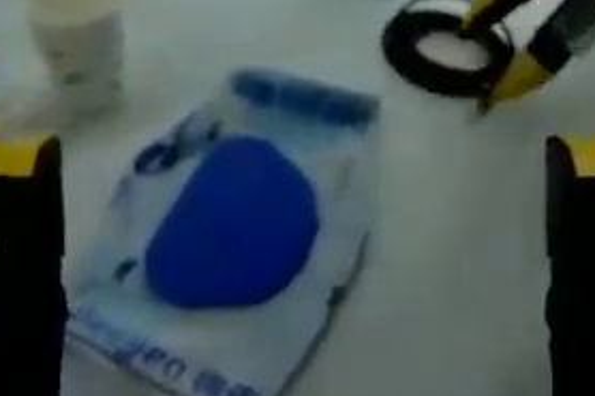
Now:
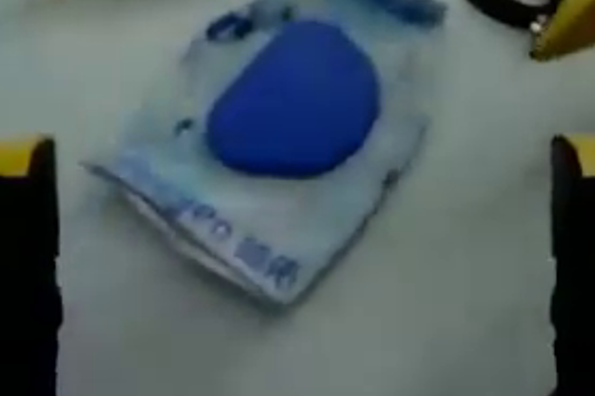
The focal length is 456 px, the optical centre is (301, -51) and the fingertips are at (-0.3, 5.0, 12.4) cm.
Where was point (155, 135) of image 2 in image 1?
[98, 282]
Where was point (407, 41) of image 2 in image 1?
[341, 147]
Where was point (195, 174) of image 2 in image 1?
[143, 316]
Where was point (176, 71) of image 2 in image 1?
[110, 211]
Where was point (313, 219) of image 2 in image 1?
[264, 344]
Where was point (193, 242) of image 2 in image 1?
[151, 383]
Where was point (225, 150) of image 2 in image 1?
[167, 292]
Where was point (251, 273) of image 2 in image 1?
out of view
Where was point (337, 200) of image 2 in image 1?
[285, 323]
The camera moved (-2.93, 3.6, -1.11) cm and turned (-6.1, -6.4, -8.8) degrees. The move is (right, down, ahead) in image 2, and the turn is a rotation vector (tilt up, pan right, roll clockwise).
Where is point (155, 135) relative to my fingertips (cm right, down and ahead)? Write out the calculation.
In image 1: (98, 282)
Lens distortion: too large to triangulate
Depth ≈ 18.9 cm
Right of the camera ≈ -6.7 cm
Down from the camera ≈ 8.6 cm
Offset = (right, down, depth) − fingertips = (-6.7, 8.6, 18.9) − (-0.3, 5.0, 12.4) = (-6.4, 3.6, 6.5) cm
Between the fingers? no
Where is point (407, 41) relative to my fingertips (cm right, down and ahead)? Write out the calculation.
In image 1: (341, 147)
Lens distortion: too large to triangulate
Depth ≈ 27.1 cm
Right of the camera ≈ 6.6 cm
Down from the camera ≈ 5.7 cm
Offset = (right, down, depth) − fingertips = (6.6, 5.7, 27.1) − (-0.3, 5.0, 12.4) = (6.9, 0.7, 14.7) cm
Between the fingers? no
